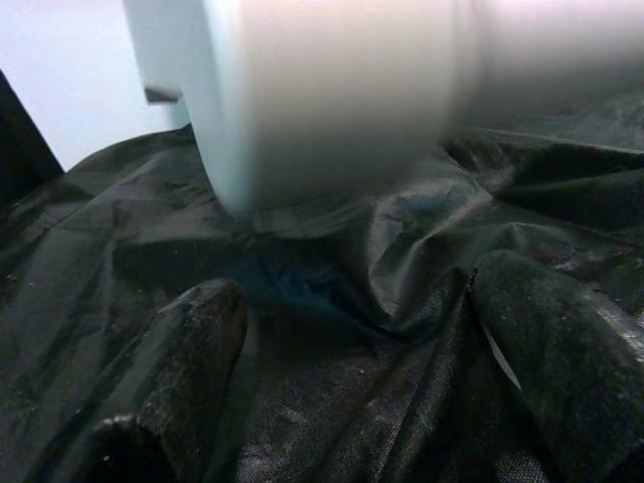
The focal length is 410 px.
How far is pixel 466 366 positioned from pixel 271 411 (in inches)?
1.86

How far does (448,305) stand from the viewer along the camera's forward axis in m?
0.105

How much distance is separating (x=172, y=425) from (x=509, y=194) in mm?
135

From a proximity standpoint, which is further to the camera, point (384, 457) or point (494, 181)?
point (494, 181)

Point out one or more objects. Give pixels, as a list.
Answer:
- leg (332,112)

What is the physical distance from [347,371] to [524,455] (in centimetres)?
4.2

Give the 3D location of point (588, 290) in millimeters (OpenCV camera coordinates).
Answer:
(46, 9, 72)

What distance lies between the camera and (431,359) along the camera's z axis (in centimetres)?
9.6

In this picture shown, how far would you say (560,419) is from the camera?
0.069 metres

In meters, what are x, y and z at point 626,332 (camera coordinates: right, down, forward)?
(0.045, 0.014, 0.061)

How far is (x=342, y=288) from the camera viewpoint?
0.123 meters

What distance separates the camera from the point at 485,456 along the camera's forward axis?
8.5cm

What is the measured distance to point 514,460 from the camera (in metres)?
0.083

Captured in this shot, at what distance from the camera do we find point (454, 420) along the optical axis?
0.090 metres

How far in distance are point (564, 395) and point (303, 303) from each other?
0.241 ft

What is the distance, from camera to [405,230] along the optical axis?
13.1cm

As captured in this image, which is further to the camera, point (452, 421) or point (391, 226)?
point (391, 226)

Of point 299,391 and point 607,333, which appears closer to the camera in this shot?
point 607,333
